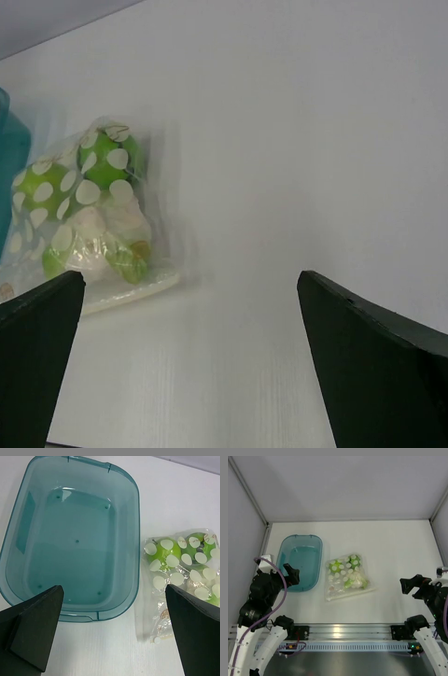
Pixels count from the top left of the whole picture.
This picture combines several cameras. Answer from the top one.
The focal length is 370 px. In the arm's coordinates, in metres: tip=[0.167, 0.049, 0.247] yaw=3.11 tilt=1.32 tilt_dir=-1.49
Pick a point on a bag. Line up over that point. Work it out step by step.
Bag: at (88, 224)
Where the gripper would land: (294, 341)
Gap right in the picture ≈ -0.193 m
Gap up in the picture ≈ 0.124 m
Picture right, in the arm's axes = (cos(yaw), sin(yaw)) = (cos(3.11), sin(3.11)) = (-1.000, 0.032)
Picture up, in the arm's axes = (-sin(yaw), cos(yaw)) = (-0.032, -1.000)
Move = gap right × picture right + gap up × picture up = -0.193 × (-1.000, 0.032) + 0.124 × (-0.032, -1.000) = (0.189, -0.130) m
Goal = tip + move = (0.167, 0.049) + (0.189, -0.130) = (0.356, -0.081) m
Distance to move = √(0.189² + (-0.130)²) = 0.229 m
Lined up to begin with (within 0.02 m)? 0.229 ≥ 0.02, so no
